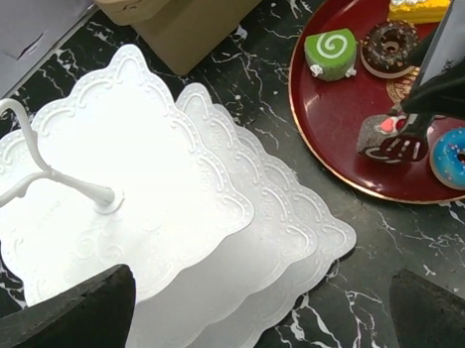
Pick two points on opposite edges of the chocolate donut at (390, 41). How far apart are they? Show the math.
Physical span ≈ 6.5 cm
Edge pixels: (389, 22), (389, 78)
Span in pixels = 78 - 22 = 56 px
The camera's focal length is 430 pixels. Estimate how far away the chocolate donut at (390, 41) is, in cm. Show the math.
Depth = focal length * physical span / span in pixels = 430 * 6.5 / 56 = 49.9 cm
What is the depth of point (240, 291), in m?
0.361
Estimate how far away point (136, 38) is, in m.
0.591
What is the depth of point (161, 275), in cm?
25.2
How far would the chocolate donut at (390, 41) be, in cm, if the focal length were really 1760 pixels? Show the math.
Depth = focal length * physical span / span in pixels = 1760 * 6.5 / 56 = 204.3 cm
